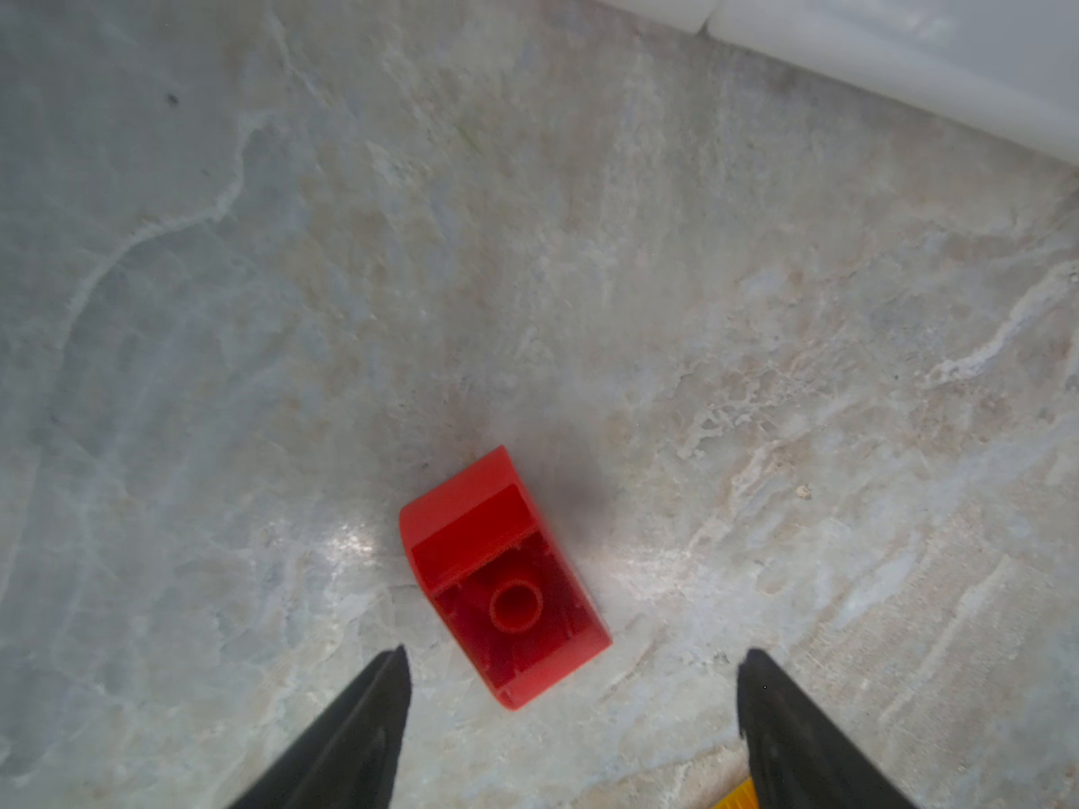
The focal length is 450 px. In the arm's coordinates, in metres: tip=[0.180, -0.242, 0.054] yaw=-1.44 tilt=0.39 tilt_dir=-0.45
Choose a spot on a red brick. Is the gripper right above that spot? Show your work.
Red brick: pixel (506, 582)
Spot straight below the gripper: (555, 605)
Offset right in the picture: about -0.013 m
Offset up in the picture: about 0.009 m
Picture right, in the arm's axes = (cos(yaw), sin(yaw)) = (cos(-1.44), sin(-1.44)) = (0.130, -0.991)
Picture up, in the arm's axes = (-sin(yaw), cos(yaw)) = (0.991, 0.130)
Move = offset right * picture right + offset up * picture up = -0.013 * (0.130, -0.991) + 0.009 * (0.991, 0.130) = (0.007, 0.014) m
Goal = tip + move = (0.180, -0.242) + (0.007, 0.014) = (0.187, -0.228) m
Distance to move = sqrt(0.007^2 + 0.014^2) = 0.016 m
Lined up (within 0.02 m)? 0.016 < 0.02, so yes
